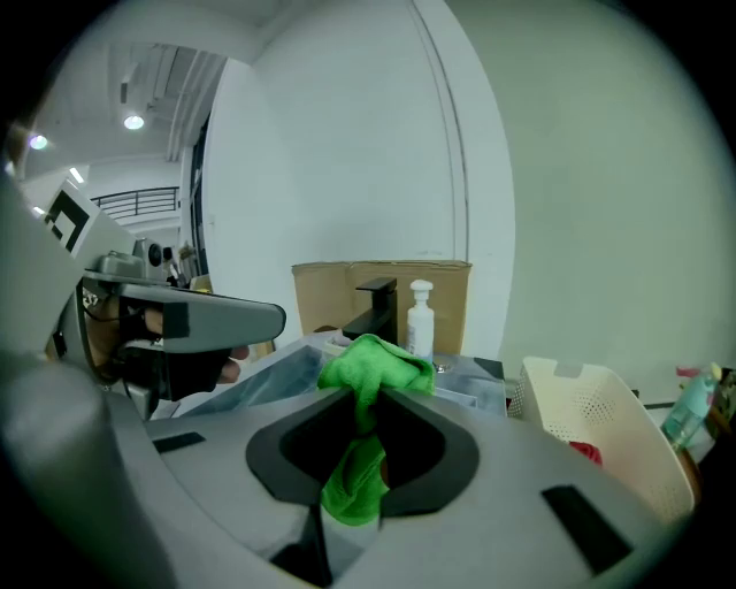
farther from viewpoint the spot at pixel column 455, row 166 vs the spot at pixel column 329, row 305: The spot at pixel column 329, row 305
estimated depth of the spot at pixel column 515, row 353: 506 millimeters
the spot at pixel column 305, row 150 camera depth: 510 millimeters
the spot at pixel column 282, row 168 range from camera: 592 millimeters
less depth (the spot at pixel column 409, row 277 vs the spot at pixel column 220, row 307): The spot at pixel column 220, row 307
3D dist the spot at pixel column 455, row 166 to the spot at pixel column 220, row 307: 461 millimeters
